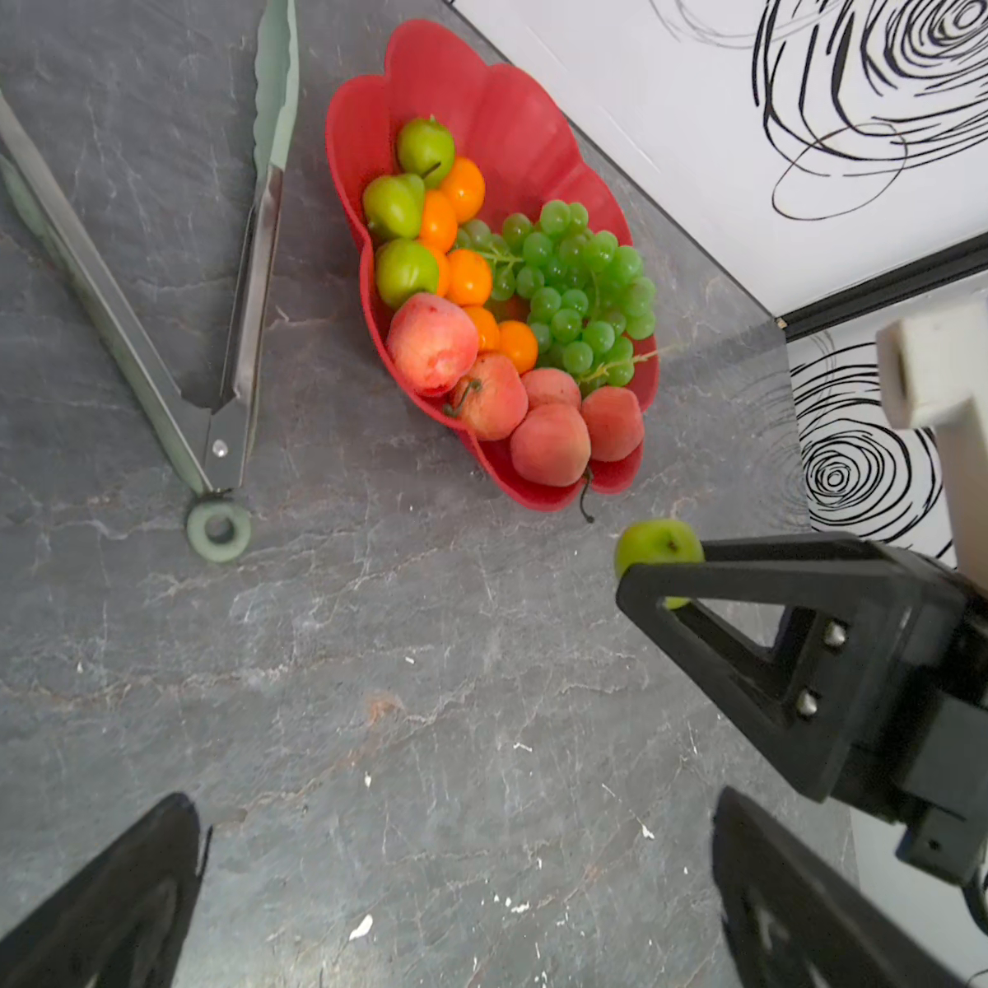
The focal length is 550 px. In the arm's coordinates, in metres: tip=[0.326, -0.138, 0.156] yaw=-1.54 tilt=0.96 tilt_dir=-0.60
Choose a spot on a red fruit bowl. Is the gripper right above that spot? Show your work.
Red fruit bowl: at (510, 128)
Going straight down, the gripper lands at: (186, 735)
Offset right in the picture ≈ 0.142 m
Offset up in the picture ≈ 0.325 m
Picture right, in the arm's axes = (cos(yaw), sin(yaw)) = (cos(-1.54), sin(-1.54)) = (0.031, -1.000)
Picture up, in the arm's axes = (-sin(yaw), cos(yaw)) = (1.000, 0.031)
Move = offset right × picture right + offset up × picture up = 0.142 × (0.031, -1.000) + 0.325 × (1.000, 0.031) = (0.329, -0.132) m
New position = tip + move = (0.326, -0.138) + (0.329, -0.132) = (0.655, -0.270) m
Length of the move = √(0.329² + (-0.132)²) = 0.354 m
Lined up (within 0.02 m)? 0.354 ≥ 0.02, so no
